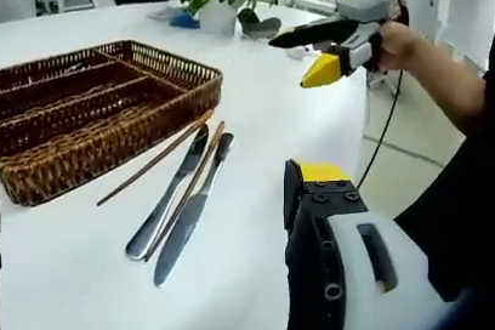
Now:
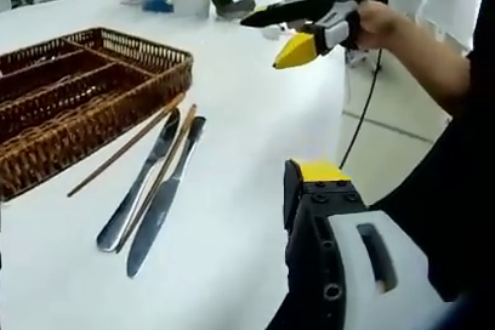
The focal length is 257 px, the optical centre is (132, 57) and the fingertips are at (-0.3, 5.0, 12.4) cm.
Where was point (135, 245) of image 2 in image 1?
[162, 255]
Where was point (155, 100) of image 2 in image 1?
[186, 115]
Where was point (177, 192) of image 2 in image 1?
[205, 206]
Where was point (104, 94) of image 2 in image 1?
[135, 106]
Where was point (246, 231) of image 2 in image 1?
[268, 245]
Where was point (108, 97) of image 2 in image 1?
[139, 110]
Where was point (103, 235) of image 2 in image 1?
[132, 245]
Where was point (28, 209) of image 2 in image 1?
[58, 215]
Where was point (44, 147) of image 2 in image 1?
[78, 155]
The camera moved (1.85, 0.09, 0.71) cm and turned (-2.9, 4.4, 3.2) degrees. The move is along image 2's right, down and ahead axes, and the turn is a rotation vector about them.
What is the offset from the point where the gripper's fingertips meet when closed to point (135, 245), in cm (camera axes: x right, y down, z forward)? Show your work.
Match in image 1: (162, 255)
Lens distortion: too large to triangulate
Estimated depth ≈ 16.7 cm
Right of the camera ≈ 0.2 cm
Down from the camera ≈ 15.2 cm
Offset = (right, down, depth) − fingertips = (0.2, 15.2, 16.7) − (-0.3, 5.0, 12.4) = (0.5, 10.2, 4.3) cm
Between the fingers? no
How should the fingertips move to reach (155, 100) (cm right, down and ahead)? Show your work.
Match in image 1: (186, 115)
Lens distortion: small
With the camera's turn undone = (186, 115) rotated by (2.9, -4.4, -3.2) degrees = (168, 98)
Parallax in x = 168 − 155 = 13 px
Pixels from centre = 168 − 132 = 36 px
Depth = (focal length × move right − pixels from centre × move ahead) / parallax = (257 × 1.85 − 36 × 0.71) / 13 = (475.45 − 25.56) / 13 = 449.89 / 13 = 34.6 cm
Right of the camera = (x − centre x) × depth / focal length = (155 − 132) × 34.6 / 257 = 3.1 cm
Down from the camera = (y − centre y) × depth / focal length = (100 − 57) × 34.6 / 257 = 5.8 cm
Offset = (right, down, depth) − fingertips = (3.1, 5.8, 34.6) − (-0.3, 5.0, 12.4) = (3.4, 0.8, 22.2) cm
Between the fingers? no
